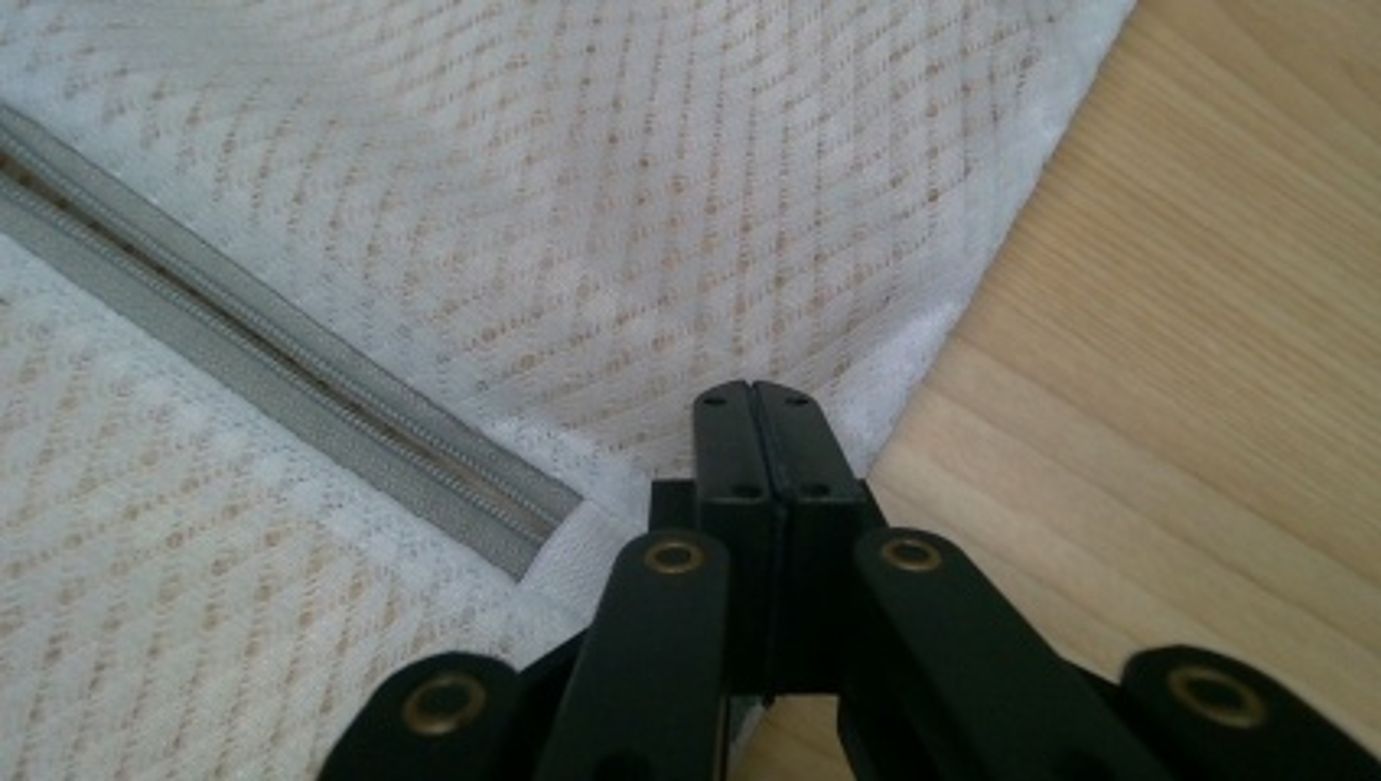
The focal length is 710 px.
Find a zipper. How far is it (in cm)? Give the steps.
Pixel: (327, 405)
Endpoints: (231, 387), (289, 304)
Span in the image = √((289 - 231)² + (387 - 304)²) = 101 px
Actual span ≈ 1.7 cm
Distance = focal length · actual span / span in the image = 710 · 1.7 / 101 = 12.0 cm
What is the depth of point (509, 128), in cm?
13.9
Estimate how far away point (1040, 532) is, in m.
0.15
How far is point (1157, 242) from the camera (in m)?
0.17
